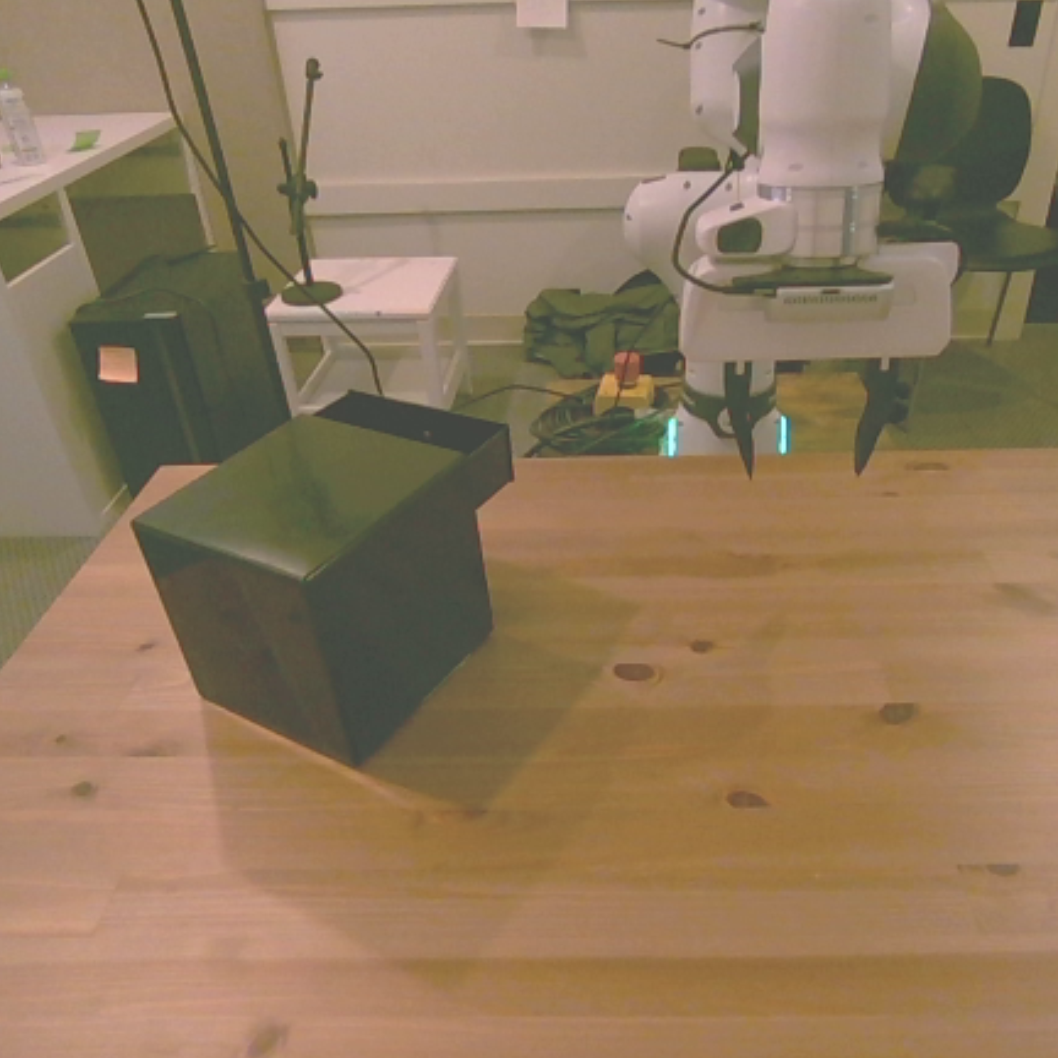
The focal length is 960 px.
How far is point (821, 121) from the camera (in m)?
0.614
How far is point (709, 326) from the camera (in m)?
0.702
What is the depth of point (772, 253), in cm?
65.8
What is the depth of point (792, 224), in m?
0.646
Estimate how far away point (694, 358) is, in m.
0.713
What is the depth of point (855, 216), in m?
0.641
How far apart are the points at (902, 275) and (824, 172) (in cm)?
9.9
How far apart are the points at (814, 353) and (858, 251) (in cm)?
8.2
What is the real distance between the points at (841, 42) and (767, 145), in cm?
7.7
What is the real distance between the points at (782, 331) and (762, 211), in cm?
8.7
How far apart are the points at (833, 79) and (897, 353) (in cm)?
19.7
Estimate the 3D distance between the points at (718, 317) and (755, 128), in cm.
13.2
